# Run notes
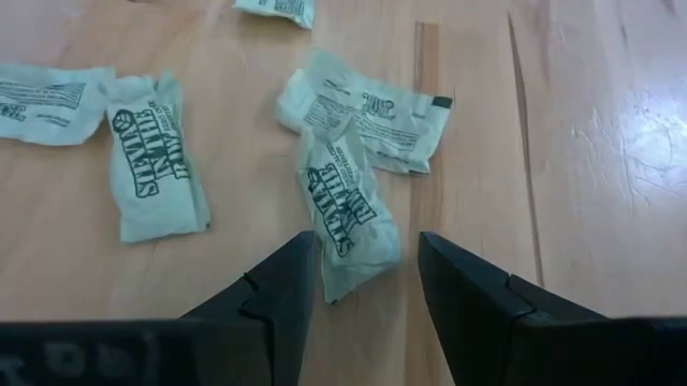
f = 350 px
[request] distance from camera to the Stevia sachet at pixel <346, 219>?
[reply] about 11.0 centimetres
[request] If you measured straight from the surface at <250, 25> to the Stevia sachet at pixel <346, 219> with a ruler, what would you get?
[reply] about 9.1 centimetres
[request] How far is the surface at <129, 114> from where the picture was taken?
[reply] about 11.3 centimetres
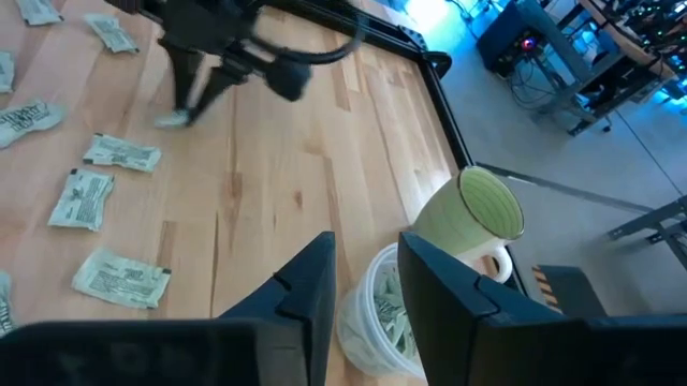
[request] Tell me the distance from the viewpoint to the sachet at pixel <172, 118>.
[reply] about 35.8 centimetres
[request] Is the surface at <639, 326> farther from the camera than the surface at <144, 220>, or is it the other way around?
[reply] the surface at <144, 220>
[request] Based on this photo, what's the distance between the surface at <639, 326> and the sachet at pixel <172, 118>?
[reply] about 39.2 centimetres
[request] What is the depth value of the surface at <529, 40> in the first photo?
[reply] about 15.5 centimetres
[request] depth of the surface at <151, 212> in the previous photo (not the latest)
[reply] about 10.5 centimetres
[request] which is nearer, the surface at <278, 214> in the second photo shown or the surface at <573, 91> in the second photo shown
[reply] the surface at <278, 214> in the second photo shown
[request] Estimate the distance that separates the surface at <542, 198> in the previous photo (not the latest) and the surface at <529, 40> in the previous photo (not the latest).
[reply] about 7.7 centimetres
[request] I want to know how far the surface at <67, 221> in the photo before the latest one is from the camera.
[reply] about 10.6 centimetres
